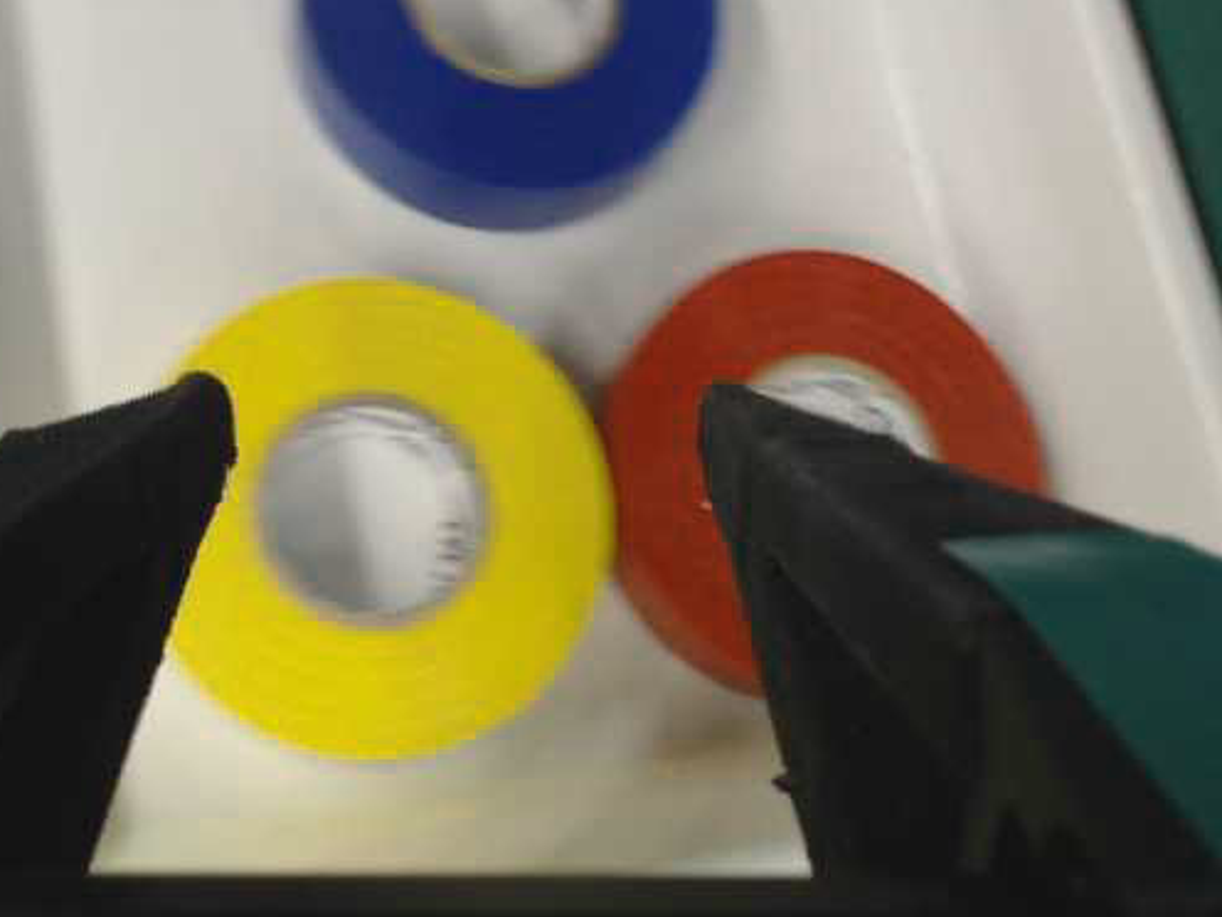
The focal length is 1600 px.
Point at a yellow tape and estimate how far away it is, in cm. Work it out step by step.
Pixel: (343, 688)
Endpoints: (386, 759), (404, 283)
Size in pixels = sqrt((404 - 386)**2 + (759 - 283)**2) = 476 px
Physical size ~ 7.4 cm
Depth = focal length * physical size / size in pixels = 1600 * 7.4 / 476 = 24.9 cm
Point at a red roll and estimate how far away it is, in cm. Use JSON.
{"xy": [824, 326], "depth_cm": 26.7}
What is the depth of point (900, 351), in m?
0.269
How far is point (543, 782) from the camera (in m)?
0.256
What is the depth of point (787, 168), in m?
0.297
